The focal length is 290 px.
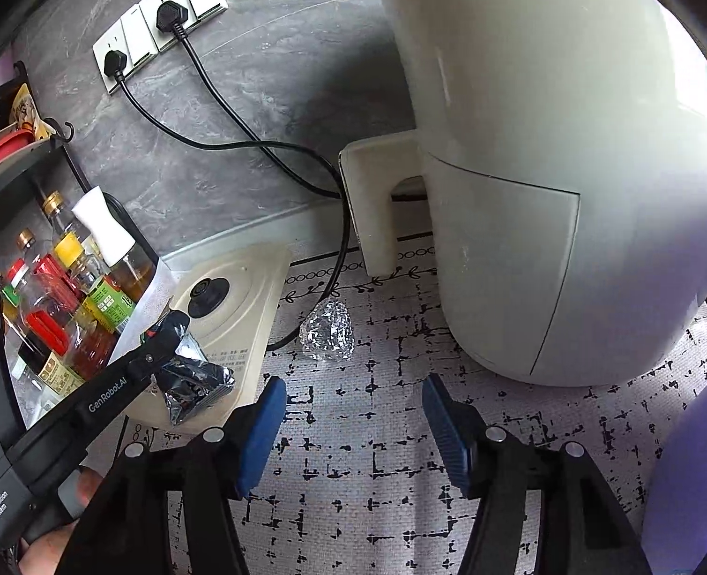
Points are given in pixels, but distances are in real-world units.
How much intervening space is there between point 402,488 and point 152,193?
41.2cm

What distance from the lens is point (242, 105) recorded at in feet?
0.770

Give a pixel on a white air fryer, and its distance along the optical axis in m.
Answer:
(563, 170), 0.065 m

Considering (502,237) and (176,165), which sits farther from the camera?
(176,165)

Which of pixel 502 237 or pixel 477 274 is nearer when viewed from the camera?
pixel 502 237

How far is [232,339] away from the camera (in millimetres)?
226

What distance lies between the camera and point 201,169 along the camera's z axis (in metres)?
0.281

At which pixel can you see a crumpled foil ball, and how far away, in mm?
[330, 331], 207 mm

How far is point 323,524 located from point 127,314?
337 mm

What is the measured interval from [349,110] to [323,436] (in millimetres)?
280

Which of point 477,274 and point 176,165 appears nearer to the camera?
point 477,274

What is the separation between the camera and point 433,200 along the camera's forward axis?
143mm

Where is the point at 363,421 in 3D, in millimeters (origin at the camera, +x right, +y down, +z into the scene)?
(7, 87, 174)

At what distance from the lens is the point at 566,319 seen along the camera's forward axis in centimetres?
10.0

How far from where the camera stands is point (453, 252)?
0.138 m

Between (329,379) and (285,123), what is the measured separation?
0.243 m

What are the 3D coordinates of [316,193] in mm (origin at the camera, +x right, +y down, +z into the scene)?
(-39, -99, 291)

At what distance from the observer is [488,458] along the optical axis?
0.066 m

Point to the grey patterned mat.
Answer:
(376, 474)

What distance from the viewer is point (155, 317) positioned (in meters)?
0.322
